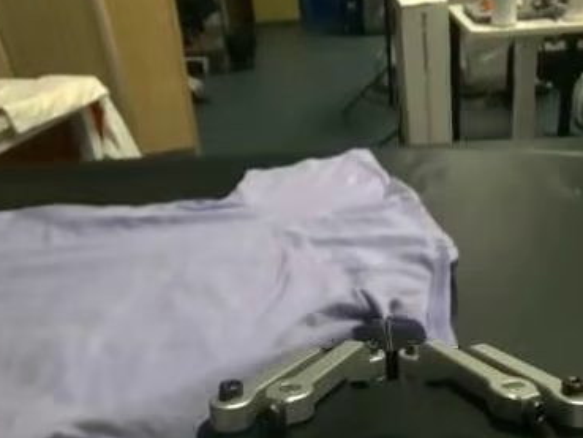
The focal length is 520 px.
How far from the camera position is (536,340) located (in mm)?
284

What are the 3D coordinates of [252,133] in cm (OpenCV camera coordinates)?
(-23.1, -52.0, 322.2)

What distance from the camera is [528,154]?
0.511 meters

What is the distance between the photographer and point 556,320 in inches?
11.67

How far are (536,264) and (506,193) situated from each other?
0.357 ft

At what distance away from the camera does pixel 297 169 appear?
0.502m

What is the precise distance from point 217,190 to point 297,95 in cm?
350.5

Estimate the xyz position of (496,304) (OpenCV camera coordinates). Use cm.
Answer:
(12.9, 5.4, 31.5)

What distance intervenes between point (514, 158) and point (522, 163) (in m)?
0.011

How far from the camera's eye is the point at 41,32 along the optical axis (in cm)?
217.8

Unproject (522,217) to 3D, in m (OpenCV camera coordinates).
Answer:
(0.188, -0.001, 0.405)

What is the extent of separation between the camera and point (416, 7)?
110.1cm

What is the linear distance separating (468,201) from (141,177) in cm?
31.5

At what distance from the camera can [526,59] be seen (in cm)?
123.8

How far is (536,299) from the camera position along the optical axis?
12.43 inches

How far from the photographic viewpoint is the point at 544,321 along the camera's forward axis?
0.976 feet

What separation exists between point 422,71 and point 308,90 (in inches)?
112.91
